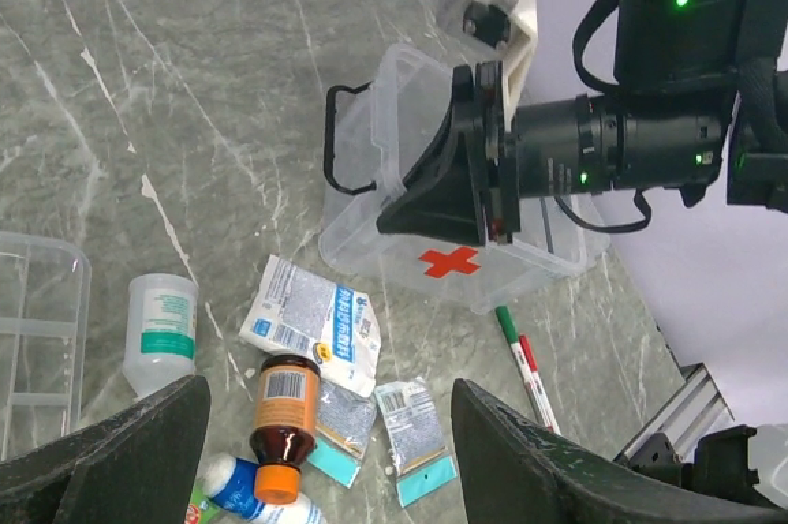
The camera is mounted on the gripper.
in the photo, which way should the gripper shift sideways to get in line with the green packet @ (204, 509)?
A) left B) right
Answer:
A
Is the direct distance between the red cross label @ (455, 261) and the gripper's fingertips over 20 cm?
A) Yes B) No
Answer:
A
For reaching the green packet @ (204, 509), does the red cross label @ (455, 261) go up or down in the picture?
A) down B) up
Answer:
A
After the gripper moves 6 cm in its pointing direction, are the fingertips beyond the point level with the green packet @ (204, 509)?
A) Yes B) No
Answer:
A
